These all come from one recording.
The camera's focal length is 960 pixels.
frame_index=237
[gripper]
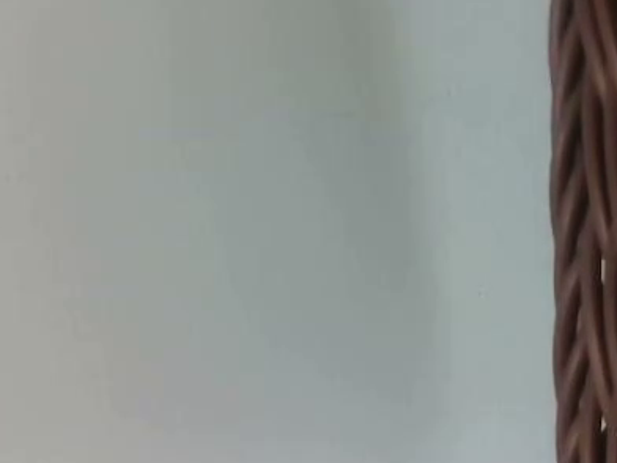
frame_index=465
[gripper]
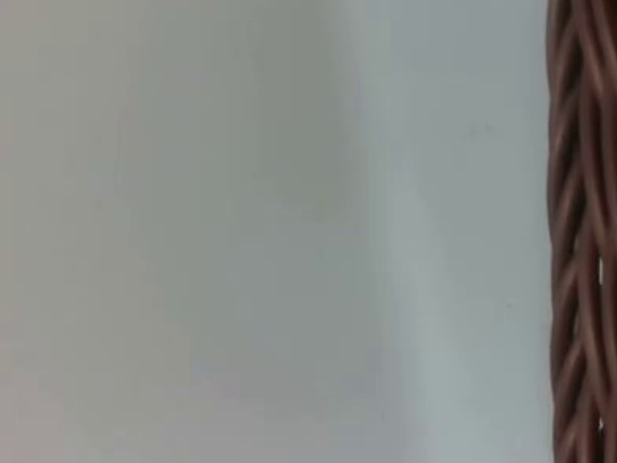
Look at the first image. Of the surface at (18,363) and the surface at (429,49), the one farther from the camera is the surface at (429,49).
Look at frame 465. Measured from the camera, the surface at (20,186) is 36.9 cm away.
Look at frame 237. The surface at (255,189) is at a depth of 35.3 cm.
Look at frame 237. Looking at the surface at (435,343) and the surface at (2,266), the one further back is the surface at (435,343).
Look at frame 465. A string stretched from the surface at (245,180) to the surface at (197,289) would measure 4.9 cm.
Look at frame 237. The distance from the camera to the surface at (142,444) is 33.4 cm.
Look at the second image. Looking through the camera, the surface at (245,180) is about 39.8 cm away.
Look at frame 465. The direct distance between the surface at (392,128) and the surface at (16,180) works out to 15.7 cm.
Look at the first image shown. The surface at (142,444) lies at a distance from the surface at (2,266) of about 7.6 cm.
